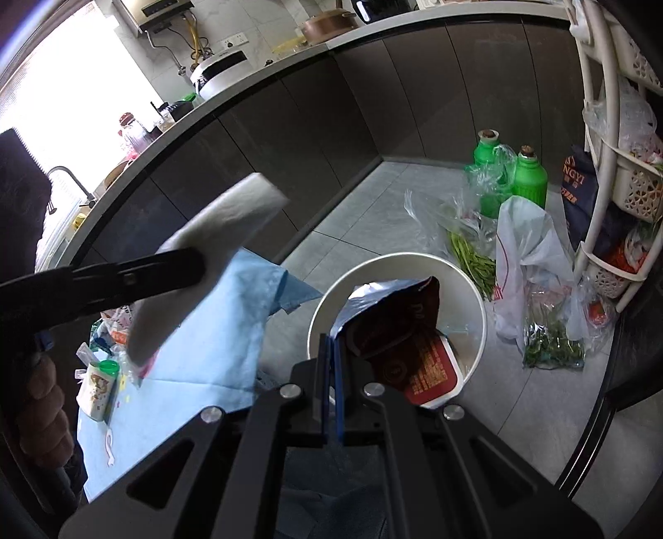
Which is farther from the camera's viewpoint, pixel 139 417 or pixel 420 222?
pixel 420 222

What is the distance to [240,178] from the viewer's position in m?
0.920

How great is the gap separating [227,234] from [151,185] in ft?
2.908

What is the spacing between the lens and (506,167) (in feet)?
1.729

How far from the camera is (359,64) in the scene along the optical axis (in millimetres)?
893

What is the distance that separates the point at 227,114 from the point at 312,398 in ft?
3.409

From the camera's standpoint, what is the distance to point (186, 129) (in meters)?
0.702

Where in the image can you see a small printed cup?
(97, 388)

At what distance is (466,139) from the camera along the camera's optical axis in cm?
89.5

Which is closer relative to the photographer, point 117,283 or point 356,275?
point 117,283

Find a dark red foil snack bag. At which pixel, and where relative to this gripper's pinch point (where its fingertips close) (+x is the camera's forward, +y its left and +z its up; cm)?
(398, 332), offset (0.5, -3.5, 0.6)

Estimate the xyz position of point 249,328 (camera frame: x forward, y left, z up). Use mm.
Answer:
(213, 73, -47)

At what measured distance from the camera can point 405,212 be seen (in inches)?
41.44

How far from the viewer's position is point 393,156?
1307mm

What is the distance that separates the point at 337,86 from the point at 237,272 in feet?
3.979

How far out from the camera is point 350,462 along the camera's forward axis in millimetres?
593

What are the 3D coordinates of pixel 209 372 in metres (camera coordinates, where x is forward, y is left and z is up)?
(0.183, 0.102, -0.080)

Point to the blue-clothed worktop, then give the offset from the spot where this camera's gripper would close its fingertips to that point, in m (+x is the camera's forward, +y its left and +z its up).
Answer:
(224, 332), offset (0.078, 0.097, -0.013)

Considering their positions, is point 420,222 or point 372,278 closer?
point 372,278

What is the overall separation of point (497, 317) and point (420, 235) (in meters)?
0.454
